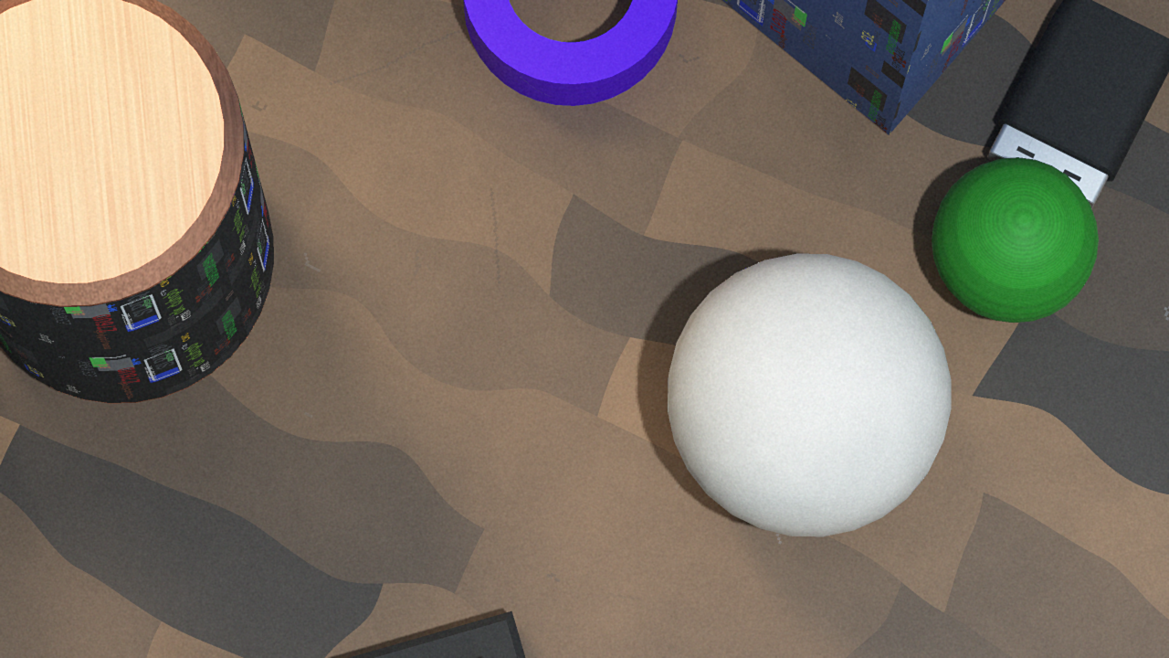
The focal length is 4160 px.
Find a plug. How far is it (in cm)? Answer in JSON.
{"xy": [1084, 94], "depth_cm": 101.8}
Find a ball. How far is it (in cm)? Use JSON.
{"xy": [1015, 239], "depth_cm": 98.0}
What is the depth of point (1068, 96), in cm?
101.7
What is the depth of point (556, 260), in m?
1.02
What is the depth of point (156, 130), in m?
0.91
